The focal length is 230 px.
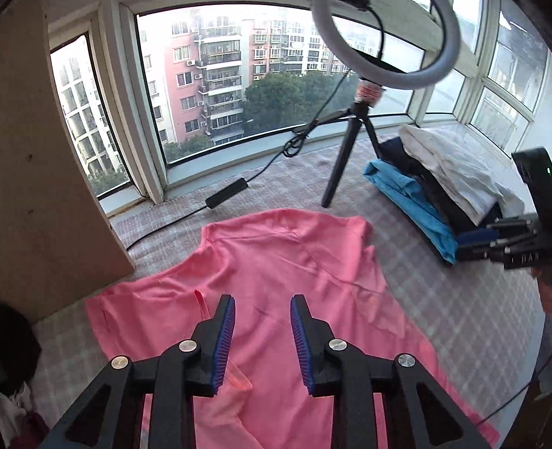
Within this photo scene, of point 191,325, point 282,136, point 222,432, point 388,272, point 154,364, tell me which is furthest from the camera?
point 282,136

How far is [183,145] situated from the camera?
407 millimetres

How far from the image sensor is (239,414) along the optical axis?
180mm

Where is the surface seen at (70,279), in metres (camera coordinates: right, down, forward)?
(-0.285, 0.071, 0.220)

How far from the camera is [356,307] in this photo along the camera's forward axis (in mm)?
266

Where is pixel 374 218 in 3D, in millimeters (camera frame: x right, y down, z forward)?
(166, -11, 364)

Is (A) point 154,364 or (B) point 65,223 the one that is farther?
(B) point 65,223

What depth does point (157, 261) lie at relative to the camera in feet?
0.96

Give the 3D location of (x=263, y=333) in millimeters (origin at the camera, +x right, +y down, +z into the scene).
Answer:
(-13, 123, 241)

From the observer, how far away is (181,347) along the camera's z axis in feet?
0.23

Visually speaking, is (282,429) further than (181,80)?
No

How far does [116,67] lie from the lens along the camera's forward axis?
19.5 centimetres

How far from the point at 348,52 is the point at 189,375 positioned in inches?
15.66

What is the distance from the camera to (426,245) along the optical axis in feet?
1.09

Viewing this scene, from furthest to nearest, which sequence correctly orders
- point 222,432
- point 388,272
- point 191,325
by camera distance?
point 388,272
point 191,325
point 222,432

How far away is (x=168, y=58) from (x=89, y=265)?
339 millimetres

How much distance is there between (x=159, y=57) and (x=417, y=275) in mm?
528

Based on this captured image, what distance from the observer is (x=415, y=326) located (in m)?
0.25

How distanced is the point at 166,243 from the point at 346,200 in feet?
0.99

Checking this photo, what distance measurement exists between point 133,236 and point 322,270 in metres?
0.29

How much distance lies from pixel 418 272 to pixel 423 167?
0.17 m

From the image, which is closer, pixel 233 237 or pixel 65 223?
pixel 65 223

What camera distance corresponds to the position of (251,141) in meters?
0.47
